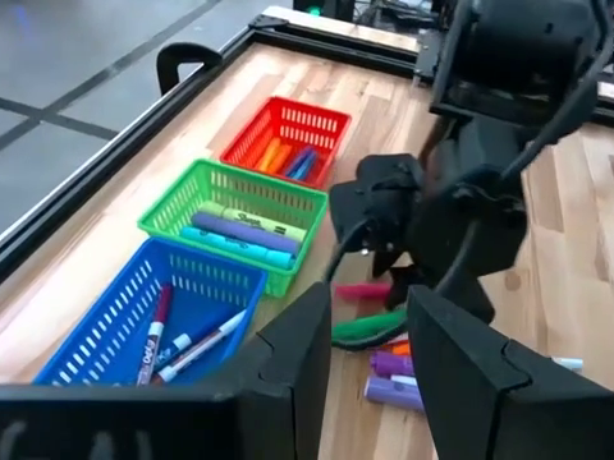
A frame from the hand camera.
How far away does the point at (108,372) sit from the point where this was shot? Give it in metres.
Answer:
About 0.339 m from the camera.
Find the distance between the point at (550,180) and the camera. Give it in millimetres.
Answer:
Approximately 554 mm.
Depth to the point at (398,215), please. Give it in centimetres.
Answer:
The depth is 29.4 cm.
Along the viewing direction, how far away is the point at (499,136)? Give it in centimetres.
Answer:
Somewhere near 21.9 cm.
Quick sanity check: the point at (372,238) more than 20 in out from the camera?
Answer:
no
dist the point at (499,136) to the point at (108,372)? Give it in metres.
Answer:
Best guess: 0.332 m.
